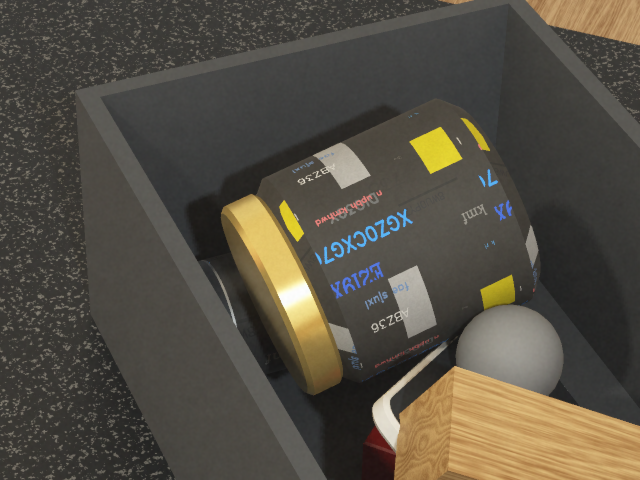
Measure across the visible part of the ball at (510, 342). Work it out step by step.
Actual size ≈ 3.8 cm
Opposite edges: (464, 328), (563, 360)
Size in the image = √((563 - 464)² + (360 - 328)²) = 104 px
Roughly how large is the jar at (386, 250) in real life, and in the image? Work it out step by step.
Actual size ≈ 8.4 cm
Opposite edges: (336, 145), (433, 347)
Size in the image = √((433 - 336)² + (347 - 145)²) = 224 px
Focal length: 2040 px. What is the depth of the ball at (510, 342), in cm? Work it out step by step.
Distance = focal length × actual size / size in the image = 2040 × 3.8 / 104 = 74.5 cm
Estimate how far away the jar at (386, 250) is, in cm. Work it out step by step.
Distance = focal length × actual size / size in the image = 2040 × 8.4 / 224 = 76.5 cm
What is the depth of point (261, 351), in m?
0.83
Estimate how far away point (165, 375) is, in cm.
79.3
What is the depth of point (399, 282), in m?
0.74
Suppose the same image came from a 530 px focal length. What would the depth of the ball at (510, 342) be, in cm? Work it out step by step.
Distance = focal length × actual size / size in the image = 530 × 3.8 / 104 = 19.4 cm
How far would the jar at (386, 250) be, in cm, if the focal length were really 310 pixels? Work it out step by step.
Distance = focal length × actual size / size in the image = 310 × 8.4 / 224 = 11.6 cm
